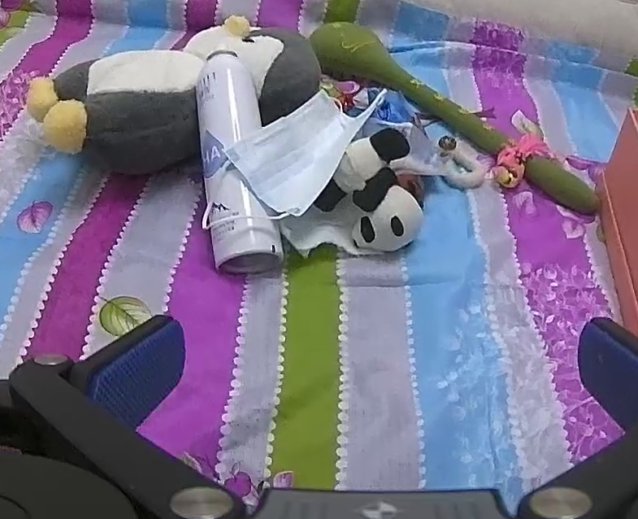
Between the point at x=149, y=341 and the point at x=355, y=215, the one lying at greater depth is the point at x=355, y=215.
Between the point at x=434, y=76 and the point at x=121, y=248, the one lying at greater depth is the point at x=434, y=76.
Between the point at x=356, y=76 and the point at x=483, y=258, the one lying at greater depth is the point at x=356, y=76.
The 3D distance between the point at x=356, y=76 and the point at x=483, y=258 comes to 13.4 inches.
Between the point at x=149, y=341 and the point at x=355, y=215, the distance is 17.5 inches.
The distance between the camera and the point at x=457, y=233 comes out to 23.0 inches.
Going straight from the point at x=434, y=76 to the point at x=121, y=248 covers 19.1 inches.
